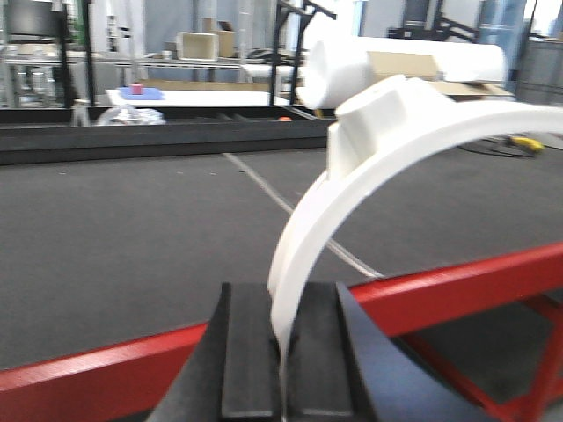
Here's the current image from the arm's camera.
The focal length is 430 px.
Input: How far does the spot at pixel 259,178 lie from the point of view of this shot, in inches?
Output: 48.6 inches
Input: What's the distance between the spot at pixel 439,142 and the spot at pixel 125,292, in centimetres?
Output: 66.8 centimetres
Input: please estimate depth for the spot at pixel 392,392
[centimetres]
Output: 7.1 centimetres
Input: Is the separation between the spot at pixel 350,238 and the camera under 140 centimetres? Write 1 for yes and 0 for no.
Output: 1
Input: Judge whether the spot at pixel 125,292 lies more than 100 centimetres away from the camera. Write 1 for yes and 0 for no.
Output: 0
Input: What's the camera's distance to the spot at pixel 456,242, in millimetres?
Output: 927 millimetres
